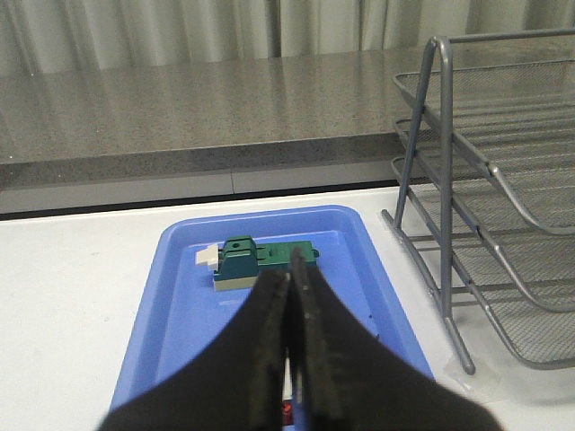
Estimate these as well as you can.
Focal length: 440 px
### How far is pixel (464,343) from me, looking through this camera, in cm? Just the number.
40.9

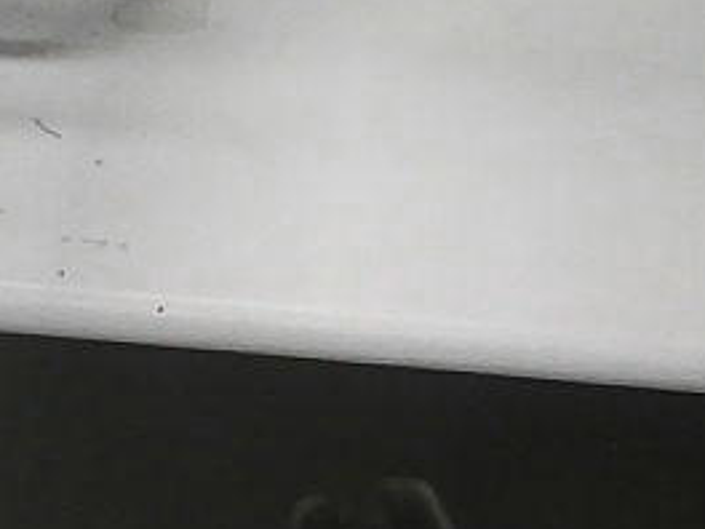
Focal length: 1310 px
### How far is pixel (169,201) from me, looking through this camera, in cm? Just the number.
39.7

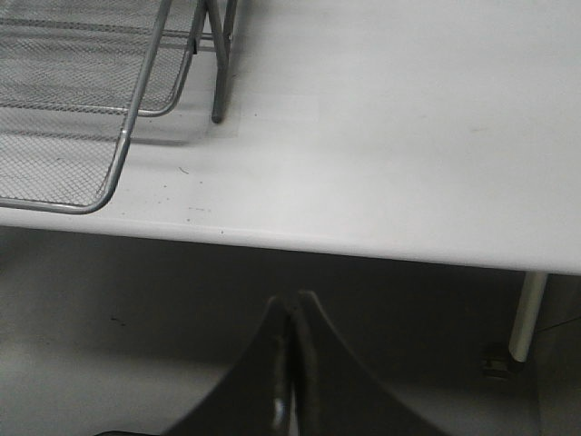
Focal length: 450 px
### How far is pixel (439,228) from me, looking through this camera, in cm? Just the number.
37.7

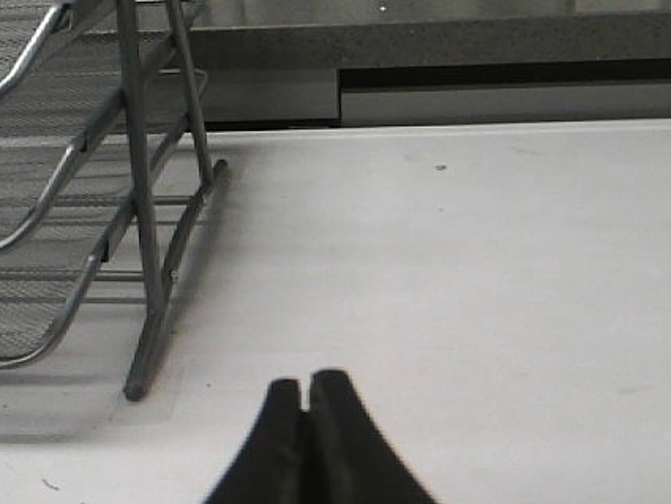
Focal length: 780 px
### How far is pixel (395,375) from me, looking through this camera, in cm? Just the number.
40.3

